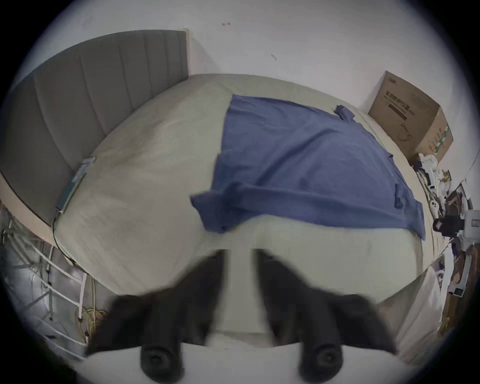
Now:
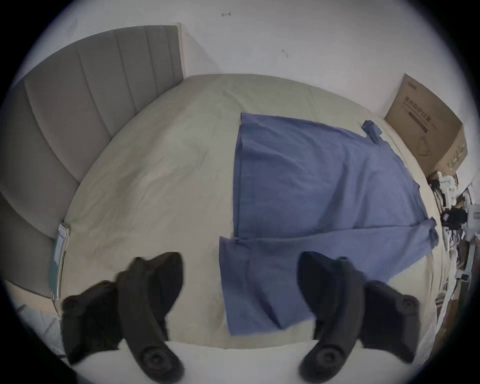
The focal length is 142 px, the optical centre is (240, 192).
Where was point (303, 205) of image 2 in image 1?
[269, 134]
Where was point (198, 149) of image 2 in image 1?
[202, 110]
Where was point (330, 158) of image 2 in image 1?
[295, 118]
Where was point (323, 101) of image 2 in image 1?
[303, 93]
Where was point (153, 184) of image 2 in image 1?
[171, 125]
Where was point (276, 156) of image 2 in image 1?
[254, 114]
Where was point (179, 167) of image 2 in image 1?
[189, 118]
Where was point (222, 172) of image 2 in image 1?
[217, 119]
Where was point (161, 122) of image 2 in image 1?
[174, 100]
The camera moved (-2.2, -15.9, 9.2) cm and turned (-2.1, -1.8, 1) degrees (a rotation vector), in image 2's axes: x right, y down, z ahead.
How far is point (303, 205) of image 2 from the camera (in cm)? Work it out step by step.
Same point in image 1: (269, 134)
Lens distortion: too large to triangulate
Depth ≈ 19.5 cm
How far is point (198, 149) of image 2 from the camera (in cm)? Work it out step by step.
Same point in image 1: (202, 110)
Lens distortion: too large to triangulate
Depth ≈ 25.0 cm
